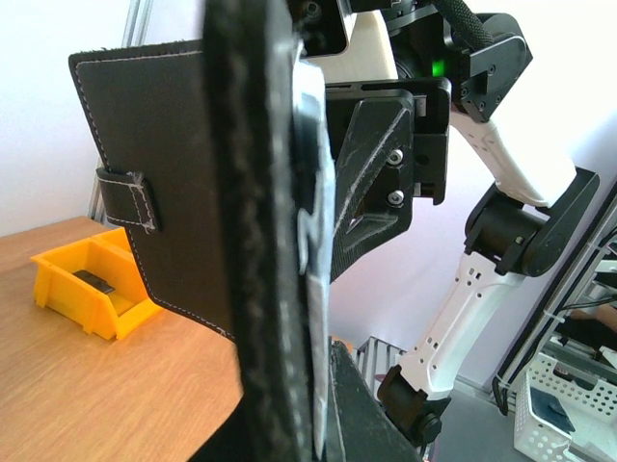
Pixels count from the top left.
Depth estimate for the spot at <38, 356>, please.
Options: 99.0 cm | 25.7 cm | 194.1 cm | 50.5 cm
Answer: 50.5 cm
I'm trying to tell which is farther from the camera, the spot at <345, 218> or the spot at <514, 321>.
Options: the spot at <514, 321> | the spot at <345, 218>
Answer: the spot at <514, 321>
Measure the straight-line distance from the spot at <366, 144> to the spot at <38, 356>.
Options: 10.0 cm | 56.5 cm | 17.8 cm | 31.7 cm
Answer: 56.5 cm
dist the spot at <345, 218> to the spot at <514, 321>?
Options: 19.4 cm | 79.0 cm | 39.1 cm
Answer: 79.0 cm
In this picture, how far from the camera is the spot at <560, 243>?
Options: 41.2 cm | 91.6 cm | 61.4 cm | 136.7 cm
Answer: 41.2 cm
Is the spot at <366, 144> out past 30 cm from the camera?
Options: No | Yes
Answer: No
Please estimate how far the spot at <544, 68> lies from the spot at <44, 111>.
Options: 27.6 cm | 49.9 cm | 15.3 cm | 90.2 cm
Answer: 90.2 cm
Give me the range from the camera to the spot at <44, 111>.
Options: 33.1 cm | 69.1 cm | 15.9 cm | 7.6 cm
Answer: 69.1 cm
